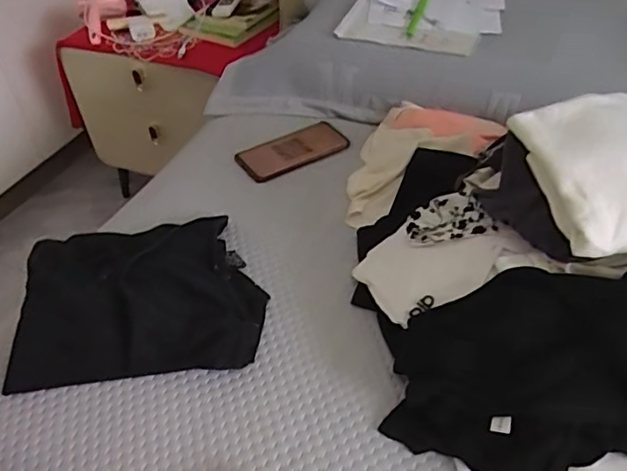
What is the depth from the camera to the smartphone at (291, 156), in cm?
82.2
